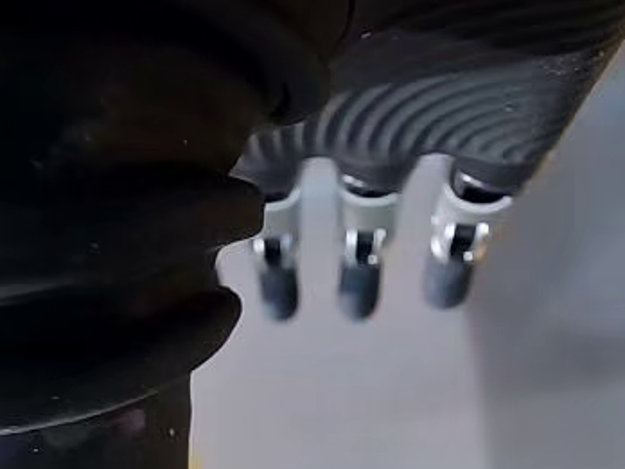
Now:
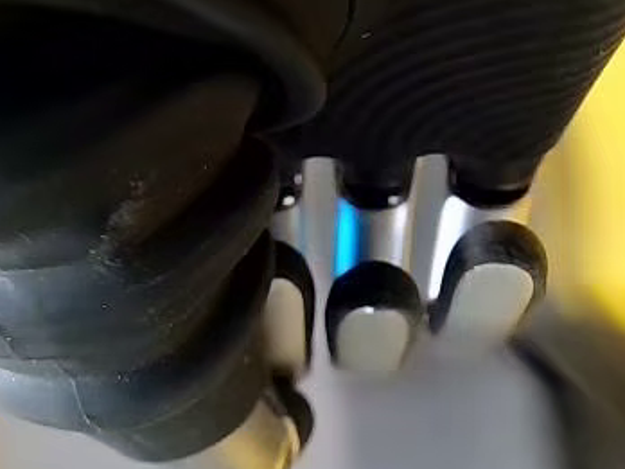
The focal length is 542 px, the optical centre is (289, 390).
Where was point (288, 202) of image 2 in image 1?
on the gripper
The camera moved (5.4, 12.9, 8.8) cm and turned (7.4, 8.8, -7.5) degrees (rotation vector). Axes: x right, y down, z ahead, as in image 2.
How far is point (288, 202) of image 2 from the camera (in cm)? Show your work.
In image 1: it moves with the camera, so can't triangulate
Estimated depth ≈ 11.2 cm
